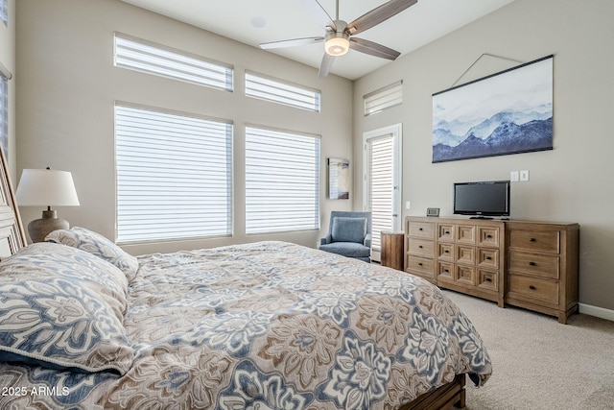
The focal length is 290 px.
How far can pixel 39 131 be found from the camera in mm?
2980

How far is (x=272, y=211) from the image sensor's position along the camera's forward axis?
463 centimetres

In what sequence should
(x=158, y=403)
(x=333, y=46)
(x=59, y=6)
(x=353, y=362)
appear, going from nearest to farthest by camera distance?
1. (x=158, y=403)
2. (x=353, y=362)
3. (x=333, y=46)
4. (x=59, y=6)

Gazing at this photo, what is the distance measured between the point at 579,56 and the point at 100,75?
5069mm

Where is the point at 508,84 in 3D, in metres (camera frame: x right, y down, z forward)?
(2.35, -1.40, 3.37)

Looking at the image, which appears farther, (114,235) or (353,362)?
(114,235)

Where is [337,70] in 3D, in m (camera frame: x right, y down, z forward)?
(0.53, -2.36, 5.10)

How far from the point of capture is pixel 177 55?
3.78 meters

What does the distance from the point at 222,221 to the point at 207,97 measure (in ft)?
5.66

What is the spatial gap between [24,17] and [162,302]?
3529 millimetres

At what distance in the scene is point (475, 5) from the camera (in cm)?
341

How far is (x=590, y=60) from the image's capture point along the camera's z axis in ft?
9.28

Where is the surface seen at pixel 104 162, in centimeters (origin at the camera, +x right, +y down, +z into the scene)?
(-232, -48, 331)

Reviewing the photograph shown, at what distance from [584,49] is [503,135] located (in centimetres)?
100

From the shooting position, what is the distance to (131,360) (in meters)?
0.82

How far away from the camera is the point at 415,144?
4.44 metres

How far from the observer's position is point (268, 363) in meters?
0.90

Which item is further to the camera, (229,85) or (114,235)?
(229,85)

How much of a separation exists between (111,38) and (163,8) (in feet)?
2.35

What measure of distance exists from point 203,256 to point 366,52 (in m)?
2.48

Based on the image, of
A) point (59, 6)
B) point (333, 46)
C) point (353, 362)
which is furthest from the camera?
point (59, 6)

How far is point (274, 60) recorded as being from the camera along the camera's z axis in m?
4.54
